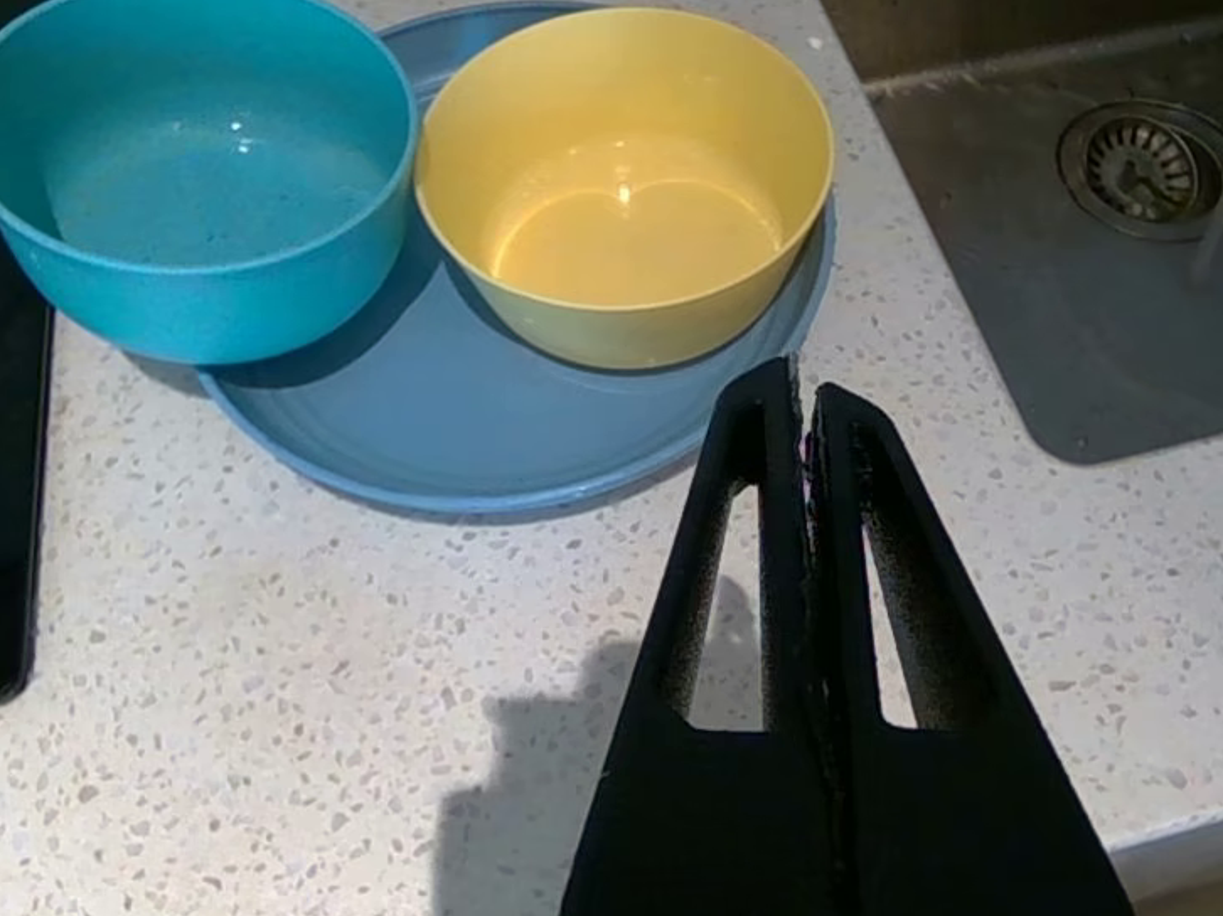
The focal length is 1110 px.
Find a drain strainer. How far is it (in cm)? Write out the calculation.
Position in the image: (1144, 149)
Edges: (1065, 132), (1217, 196)
Size in pixels = √((1217 − 1065)² + (196 − 132)²) = 165 px
True size ≈ 9.6 cm
Distance from the camera = focal length × true size ÷ size in pixels = 1110 × 9.6 ÷ 165 = 64.6 cm
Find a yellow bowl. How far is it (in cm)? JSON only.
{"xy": [627, 132], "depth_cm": 36.2}
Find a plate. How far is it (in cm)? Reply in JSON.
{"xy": [433, 418], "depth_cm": 32.1}
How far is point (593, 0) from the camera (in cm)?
42.6
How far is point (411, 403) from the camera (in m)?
0.32
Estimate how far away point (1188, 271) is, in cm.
62.4
